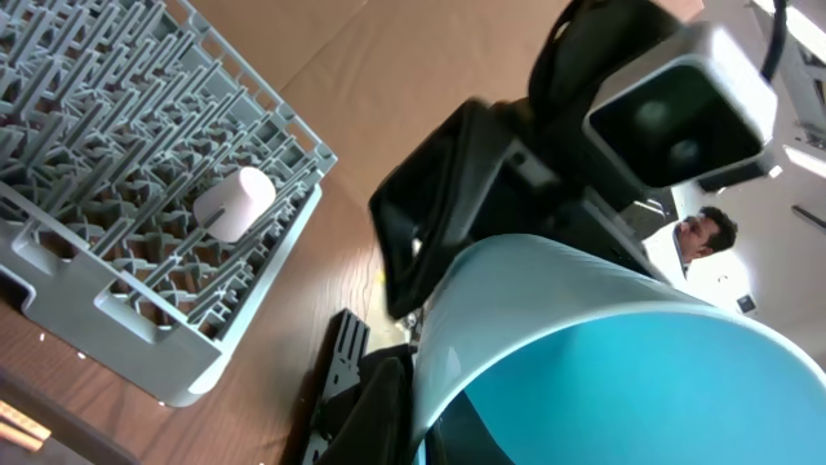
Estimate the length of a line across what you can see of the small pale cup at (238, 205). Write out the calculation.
Physical size ~ 6.7 cm
Edge pixels: (216, 183), (253, 221)
Size in pixels = sqrt((253 - 216)**2 + (221 - 183)**2) = 53 px
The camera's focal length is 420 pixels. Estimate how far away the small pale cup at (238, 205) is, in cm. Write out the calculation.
Depth = focal length * physical size / size in pixels = 420 * 6.7 / 53 = 53.1 cm
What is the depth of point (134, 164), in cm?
51.4
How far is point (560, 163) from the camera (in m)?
0.17
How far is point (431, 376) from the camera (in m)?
0.08
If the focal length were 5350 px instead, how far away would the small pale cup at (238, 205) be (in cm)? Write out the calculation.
Depth = focal length * physical size / size in pixels = 5350 * 6.7 / 53 = 676.3 cm
